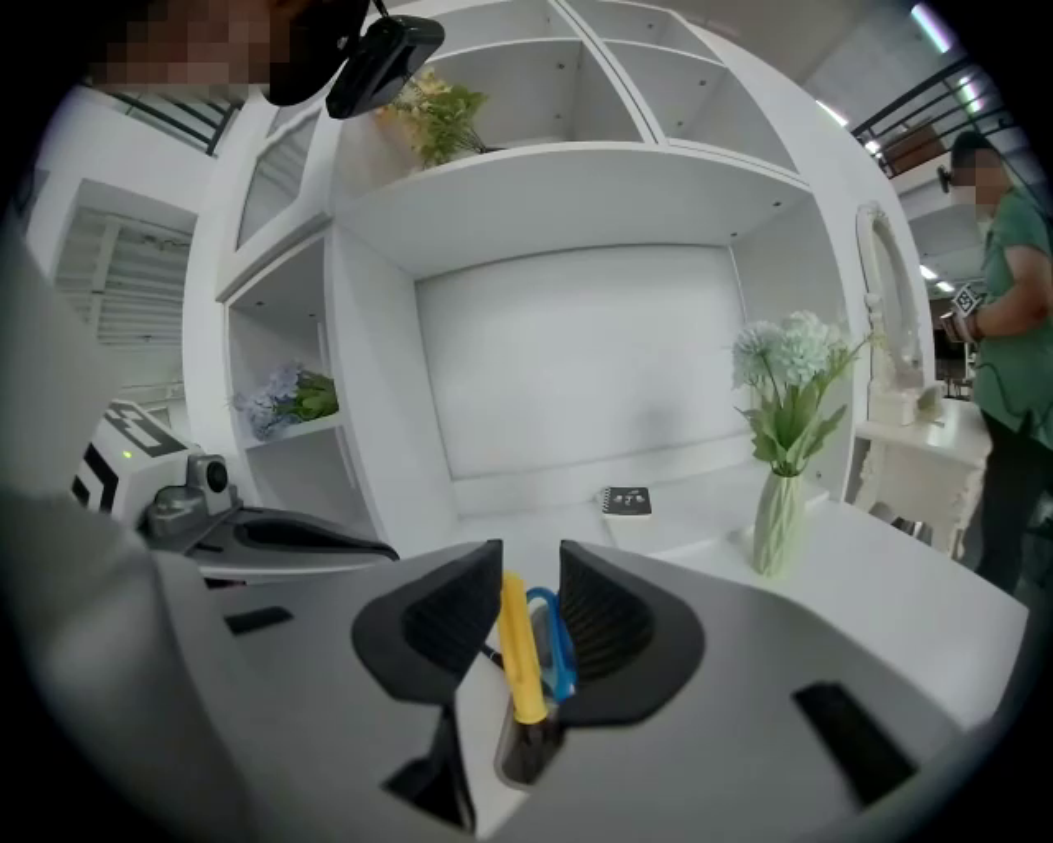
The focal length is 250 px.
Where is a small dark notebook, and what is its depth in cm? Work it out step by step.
Location: (626, 501)
Opposite edges: (601, 501), (649, 501)
Apparent span = 649 - 601 = 48 px
Real span ≈ 8.6 cm
Distance = focal length · real span / apparent span = 250 · 8.6 / 48 = 44.8 cm
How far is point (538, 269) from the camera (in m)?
0.445
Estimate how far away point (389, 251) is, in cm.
32.2
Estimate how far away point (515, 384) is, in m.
0.482
